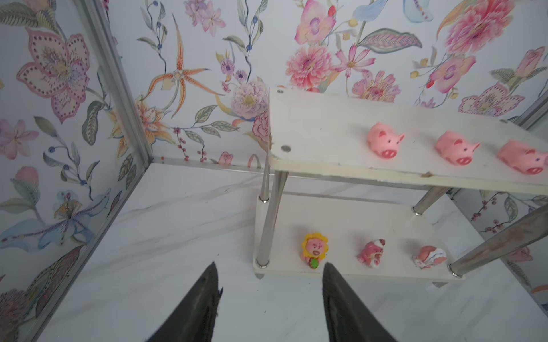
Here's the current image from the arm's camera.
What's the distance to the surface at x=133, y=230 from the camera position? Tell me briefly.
About 19.1 in.
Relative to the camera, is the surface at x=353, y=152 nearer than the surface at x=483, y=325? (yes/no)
yes
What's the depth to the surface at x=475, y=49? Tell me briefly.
Around 19.5 in.
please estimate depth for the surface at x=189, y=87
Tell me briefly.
21.7 in from the camera.
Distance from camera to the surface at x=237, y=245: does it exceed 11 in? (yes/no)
yes
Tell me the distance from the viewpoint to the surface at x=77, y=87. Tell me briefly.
16.7 in from the camera.
